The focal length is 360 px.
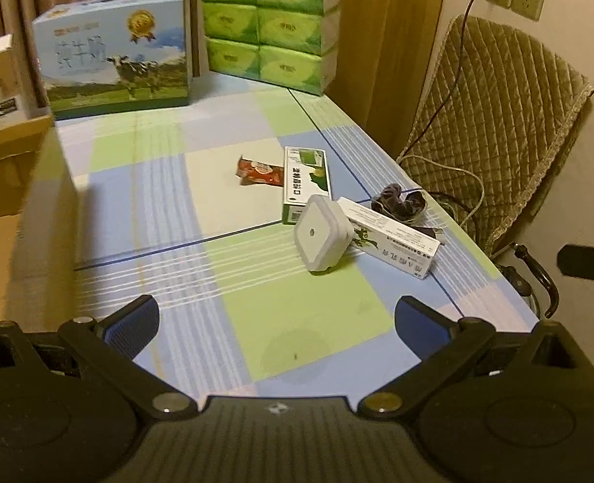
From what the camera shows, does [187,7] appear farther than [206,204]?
Yes

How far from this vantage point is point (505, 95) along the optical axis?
690mm

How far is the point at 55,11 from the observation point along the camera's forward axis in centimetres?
43.6

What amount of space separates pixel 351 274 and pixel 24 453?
0.360 meters

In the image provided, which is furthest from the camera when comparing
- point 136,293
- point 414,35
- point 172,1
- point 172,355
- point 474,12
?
point 414,35

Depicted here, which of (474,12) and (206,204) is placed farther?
(474,12)

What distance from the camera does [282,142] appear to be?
54.0 cm

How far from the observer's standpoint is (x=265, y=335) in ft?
1.071

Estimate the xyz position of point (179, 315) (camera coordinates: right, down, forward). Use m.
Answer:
(-0.112, 0.073, 0.331)

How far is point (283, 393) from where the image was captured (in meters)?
0.290

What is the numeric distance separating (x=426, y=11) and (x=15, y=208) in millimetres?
1039

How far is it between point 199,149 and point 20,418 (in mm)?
508

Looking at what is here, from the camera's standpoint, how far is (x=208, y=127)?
55.5 centimetres

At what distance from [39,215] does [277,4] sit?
0.532 meters

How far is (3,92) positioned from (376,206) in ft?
2.020

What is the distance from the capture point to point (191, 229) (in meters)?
0.406

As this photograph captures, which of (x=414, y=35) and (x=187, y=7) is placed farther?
(x=414, y=35)

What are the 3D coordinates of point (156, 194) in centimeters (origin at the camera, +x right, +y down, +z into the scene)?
(-18.1, -5.9, 43.9)

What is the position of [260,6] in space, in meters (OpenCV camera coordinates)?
(-0.062, -0.428, 0.560)

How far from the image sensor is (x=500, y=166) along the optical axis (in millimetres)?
753

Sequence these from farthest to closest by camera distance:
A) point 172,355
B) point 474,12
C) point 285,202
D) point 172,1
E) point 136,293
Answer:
point 474,12 > point 172,1 > point 285,202 > point 136,293 > point 172,355

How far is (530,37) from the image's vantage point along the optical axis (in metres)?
0.581

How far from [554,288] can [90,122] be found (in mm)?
898
